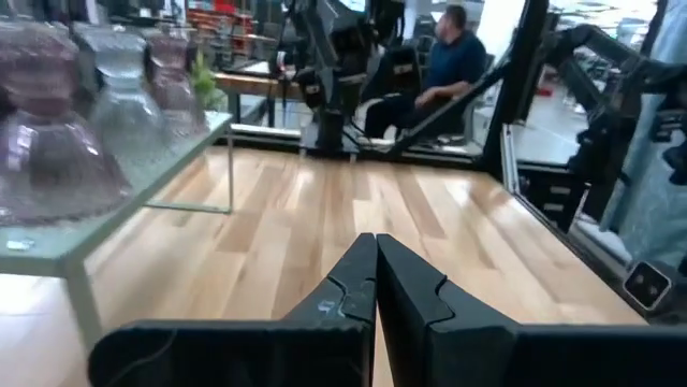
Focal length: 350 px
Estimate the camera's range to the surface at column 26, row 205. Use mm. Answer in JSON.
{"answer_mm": 189}

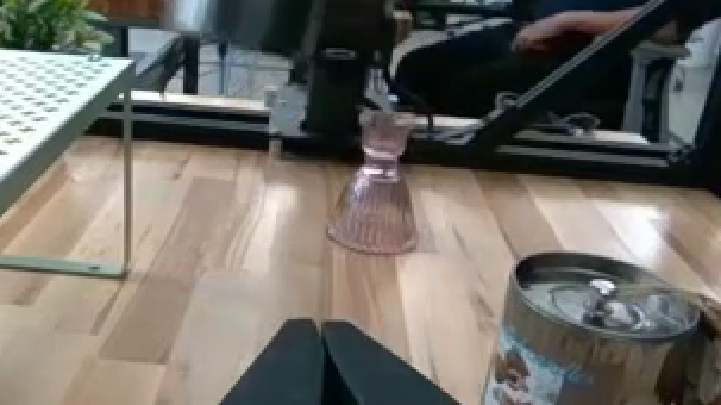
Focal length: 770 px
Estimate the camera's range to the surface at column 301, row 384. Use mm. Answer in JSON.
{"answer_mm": 83}

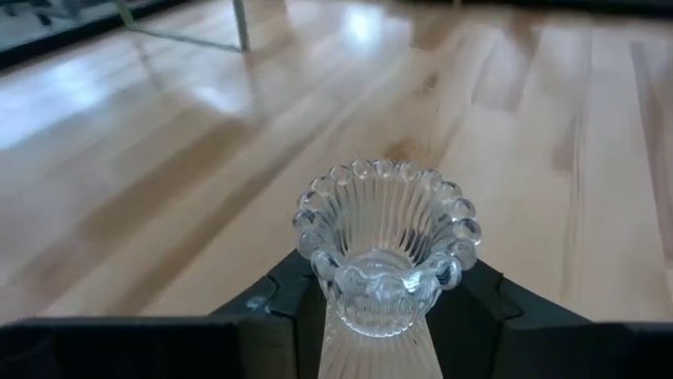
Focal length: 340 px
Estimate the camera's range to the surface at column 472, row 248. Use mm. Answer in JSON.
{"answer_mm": 72}

